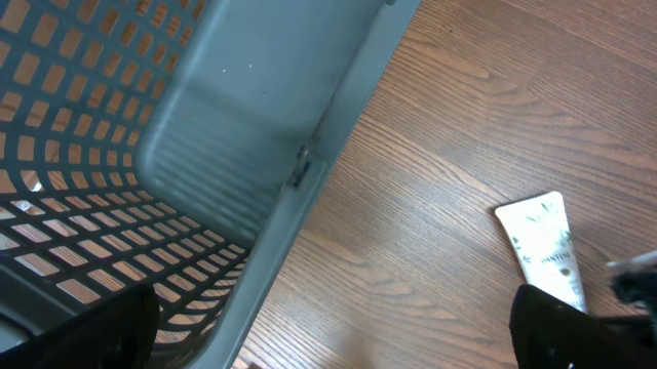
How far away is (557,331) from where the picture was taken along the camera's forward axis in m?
0.07

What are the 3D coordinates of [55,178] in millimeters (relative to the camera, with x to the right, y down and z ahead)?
(-287, -7, 345)

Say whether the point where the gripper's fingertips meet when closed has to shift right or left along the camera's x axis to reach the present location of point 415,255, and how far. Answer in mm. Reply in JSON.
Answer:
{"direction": "right", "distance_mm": 108}

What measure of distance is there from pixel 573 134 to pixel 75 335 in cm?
49.3

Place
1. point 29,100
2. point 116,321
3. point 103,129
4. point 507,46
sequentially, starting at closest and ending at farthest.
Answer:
point 116,321, point 29,100, point 103,129, point 507,46

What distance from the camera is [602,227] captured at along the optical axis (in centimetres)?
39.6

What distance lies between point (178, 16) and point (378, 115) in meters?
0.28

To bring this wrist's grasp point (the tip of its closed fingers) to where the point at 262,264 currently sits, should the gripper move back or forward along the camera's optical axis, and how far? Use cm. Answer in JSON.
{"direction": "forward", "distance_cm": 5.4}

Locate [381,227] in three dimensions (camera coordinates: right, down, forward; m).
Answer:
(0.065, 0.053, 0.428)

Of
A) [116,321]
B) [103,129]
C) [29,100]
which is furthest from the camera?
[103,129]

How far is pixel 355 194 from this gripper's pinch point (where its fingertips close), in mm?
340

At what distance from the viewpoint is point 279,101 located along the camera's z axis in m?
0.44

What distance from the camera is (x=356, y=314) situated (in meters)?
0.43

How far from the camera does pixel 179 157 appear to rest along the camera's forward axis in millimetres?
460

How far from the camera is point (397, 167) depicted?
427 millimetres

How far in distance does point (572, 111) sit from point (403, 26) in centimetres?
36.3

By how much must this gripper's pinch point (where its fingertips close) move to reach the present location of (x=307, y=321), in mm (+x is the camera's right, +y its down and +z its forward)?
(-29, 145, 342)

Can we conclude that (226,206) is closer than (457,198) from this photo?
No

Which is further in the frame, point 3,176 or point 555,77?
point 555,77

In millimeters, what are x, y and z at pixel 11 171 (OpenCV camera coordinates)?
(-288, -13, 298)

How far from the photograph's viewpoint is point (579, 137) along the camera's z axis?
0.40 metres

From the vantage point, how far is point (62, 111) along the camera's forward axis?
32.8cm

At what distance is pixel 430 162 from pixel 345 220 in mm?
132

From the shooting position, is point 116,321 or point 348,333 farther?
point 348,333

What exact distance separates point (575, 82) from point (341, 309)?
16.01 inches

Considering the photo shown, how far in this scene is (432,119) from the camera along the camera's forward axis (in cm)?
42.4

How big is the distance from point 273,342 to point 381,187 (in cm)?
25.2
